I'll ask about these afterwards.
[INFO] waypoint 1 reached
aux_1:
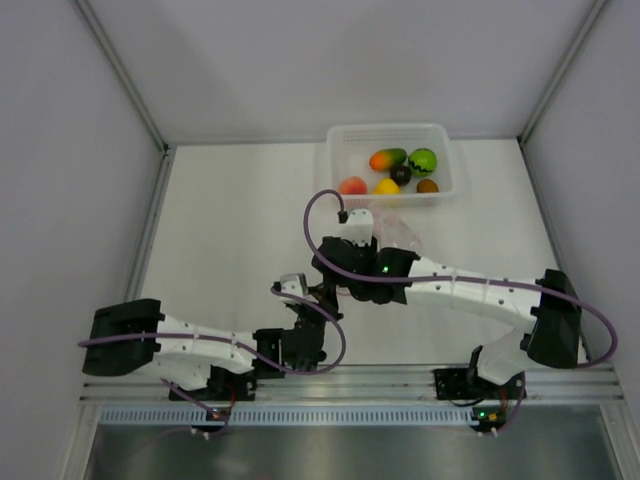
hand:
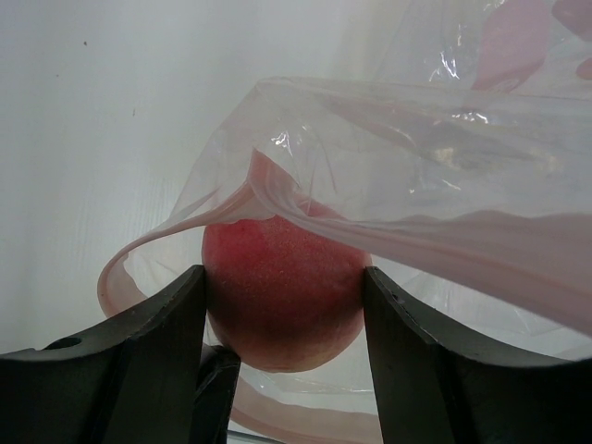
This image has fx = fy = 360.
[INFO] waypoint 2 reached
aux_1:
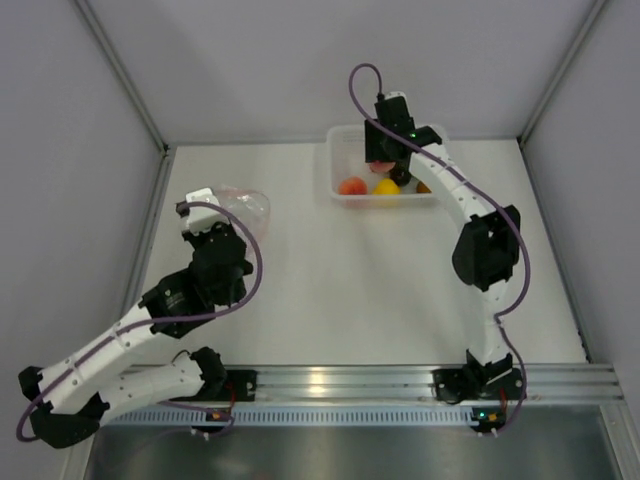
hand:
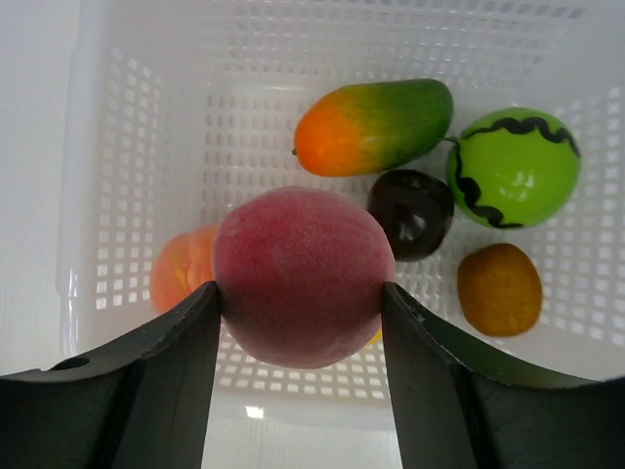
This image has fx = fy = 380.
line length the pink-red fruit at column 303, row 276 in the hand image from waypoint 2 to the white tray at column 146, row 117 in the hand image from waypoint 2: 19.5 cm
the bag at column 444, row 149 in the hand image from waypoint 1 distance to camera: 32.1 cm
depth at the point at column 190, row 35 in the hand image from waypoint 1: 32.1 cm
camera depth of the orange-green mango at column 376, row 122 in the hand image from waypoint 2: 25.3 cm
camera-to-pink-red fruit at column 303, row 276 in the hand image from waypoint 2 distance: 12.9 cm
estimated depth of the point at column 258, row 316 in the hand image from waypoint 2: 13.2 cm
